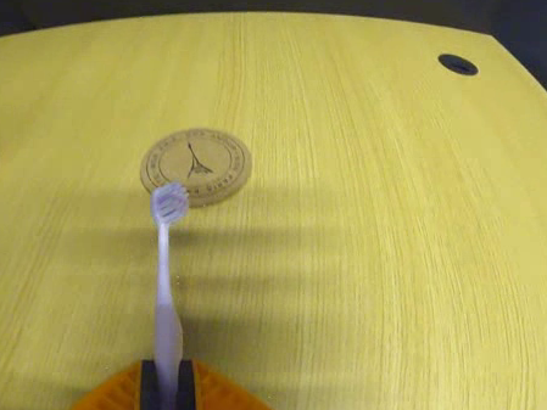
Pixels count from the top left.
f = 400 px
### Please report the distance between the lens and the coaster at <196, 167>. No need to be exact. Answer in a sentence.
Looking through the camera, the coaster at <196, 167> is about 30 centimetres away.

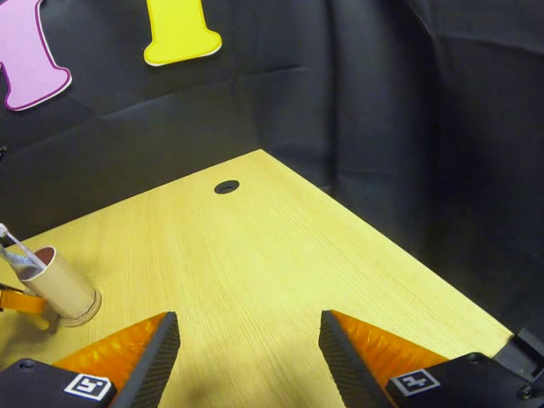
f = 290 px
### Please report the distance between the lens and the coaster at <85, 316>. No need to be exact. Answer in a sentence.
Looking through the camera, the coaster at <85, 316> is about 30 centimetres away.

